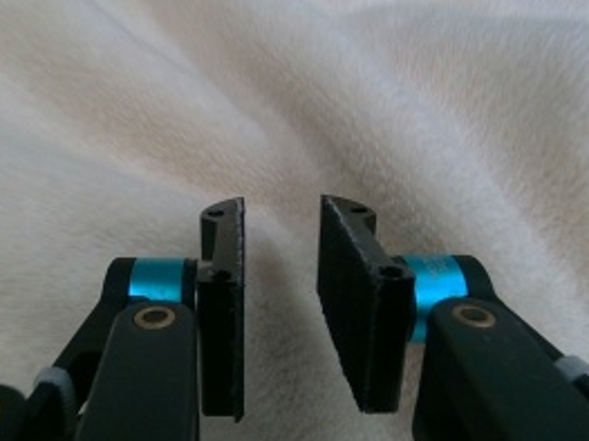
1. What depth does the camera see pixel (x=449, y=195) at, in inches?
5.3 in.
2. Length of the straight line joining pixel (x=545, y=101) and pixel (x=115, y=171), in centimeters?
13.1 cm.
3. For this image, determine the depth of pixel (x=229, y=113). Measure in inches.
6.0 in.
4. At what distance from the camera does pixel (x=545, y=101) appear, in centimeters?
15.5 cm.
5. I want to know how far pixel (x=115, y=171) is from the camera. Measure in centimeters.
14.5 cm.
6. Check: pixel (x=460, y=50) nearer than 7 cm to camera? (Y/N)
N.
